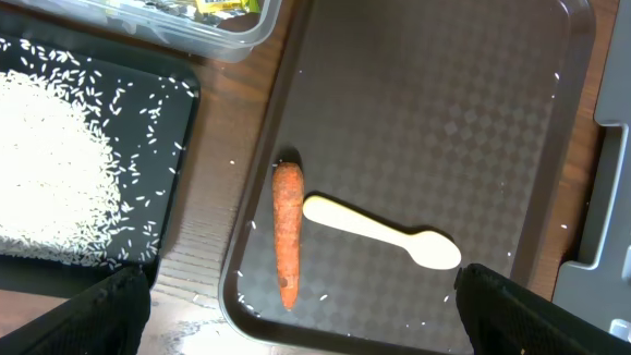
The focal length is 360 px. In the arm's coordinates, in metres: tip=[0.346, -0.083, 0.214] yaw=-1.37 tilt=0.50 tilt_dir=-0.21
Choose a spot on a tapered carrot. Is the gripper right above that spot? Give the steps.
Tapered carrot: pixel (288, 230)
Going straight down, the gripper lands at: (245, 196)
Error right in the picture ≈ 0.034 m
Error up in the picture ≈ -0.026 m
Picture right, in the arm's axes = (cos(yaw), sin(yaw)) = (cos(-1.37), sin(-1.37)) = (0.199, -0.980)
Picture up, in the arm's axes = (-sin(yaw), cos(yaw)) = (0.980, 0.199)
Move = error right × picture right + error up × picture up = 0.034 × (0.199, -0.980) + (-0.026) × (0.980, 0.199) = (-0.019, -0.038) m
New position = tip + move = (0.346, -0.083) + (-0.019, -0.038) = (0.327, -0.121) m
Length of the move = √((-0.019)² + (-0.038)²) = 0.042 m
Lined up (within 0.02 m)? 0.042 ≥ 0.02, so no
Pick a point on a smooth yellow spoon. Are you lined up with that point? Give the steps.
Smooth yellow spoon: pixel (379, 233)
Going straight down, the gripper lands at: (245, 196)
Error right in the picture ≈ 0.124 m
Error up in the picture ≈ -0.036 m
Picture right, in the arm's axes = (cos(yaw), sin(yaw)) = (cos(-1.37), sin(-1.37)) = (0.199, -0.980)
Picture up, in the arm's axes = (-sin(yaw), cos(yaw)) = (0.980, 0.199)
Move = error right × picture right + error up × picture up = 0.124 × (0.199, -0.980) + (-0.036) × (0.980, 0.199) = (-0.011, -0.129) m
New position = tip + move = (0.346, -0.083) + (-0.011, -0.129) = (0.335, -0.212) m
Length of the move = √((-0.011)² + (-0.129)²) = 0.129 m
Lined up (within 0.02 m)? 0.129 ≥ 0.02, so no
